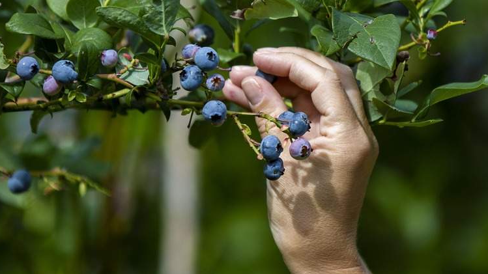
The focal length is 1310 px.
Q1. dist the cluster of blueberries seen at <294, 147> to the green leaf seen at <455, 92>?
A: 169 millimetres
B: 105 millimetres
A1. B

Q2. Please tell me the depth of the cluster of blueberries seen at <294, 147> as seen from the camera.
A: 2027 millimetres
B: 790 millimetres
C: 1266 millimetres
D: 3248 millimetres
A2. B

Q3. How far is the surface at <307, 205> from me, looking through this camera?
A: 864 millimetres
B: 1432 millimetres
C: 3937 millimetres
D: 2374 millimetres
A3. A

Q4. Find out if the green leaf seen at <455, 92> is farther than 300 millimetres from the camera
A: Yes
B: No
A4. A

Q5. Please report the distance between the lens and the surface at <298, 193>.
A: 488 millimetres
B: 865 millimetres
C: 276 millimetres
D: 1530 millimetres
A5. B

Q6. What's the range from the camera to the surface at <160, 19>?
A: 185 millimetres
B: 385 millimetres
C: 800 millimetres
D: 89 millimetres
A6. C

